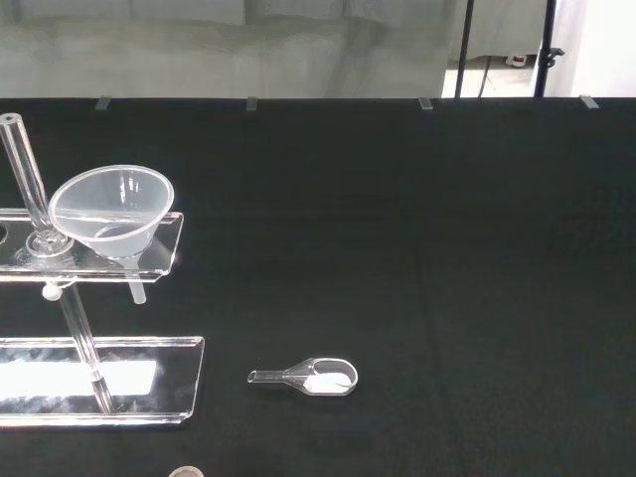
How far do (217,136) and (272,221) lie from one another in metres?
0.23

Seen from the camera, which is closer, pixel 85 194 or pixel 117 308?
pixel 85 194

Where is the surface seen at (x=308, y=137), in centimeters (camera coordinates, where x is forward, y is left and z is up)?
(95.3, 1.9, 16.0)

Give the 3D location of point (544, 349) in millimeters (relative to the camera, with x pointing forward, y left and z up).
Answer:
(639, -233, -115)

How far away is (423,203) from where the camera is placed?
0.83 meters

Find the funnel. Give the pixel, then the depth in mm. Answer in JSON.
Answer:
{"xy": [109, 209], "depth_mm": 486}

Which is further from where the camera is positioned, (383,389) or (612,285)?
(612,285)

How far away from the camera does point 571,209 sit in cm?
82.7

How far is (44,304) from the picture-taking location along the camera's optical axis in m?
0.67

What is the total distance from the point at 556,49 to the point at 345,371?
3.342 ft

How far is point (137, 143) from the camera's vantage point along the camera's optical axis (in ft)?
3.04

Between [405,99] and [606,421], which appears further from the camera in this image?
[405,99]

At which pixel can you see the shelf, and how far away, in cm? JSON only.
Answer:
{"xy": [148, 260], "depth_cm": 46.6}

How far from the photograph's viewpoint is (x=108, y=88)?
1.44m

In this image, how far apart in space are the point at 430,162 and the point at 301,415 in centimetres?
47.7

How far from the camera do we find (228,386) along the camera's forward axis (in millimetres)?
591

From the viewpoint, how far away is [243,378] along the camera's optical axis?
0.60 meters

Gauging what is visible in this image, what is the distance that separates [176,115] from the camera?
994mm

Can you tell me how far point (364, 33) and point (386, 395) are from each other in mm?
981
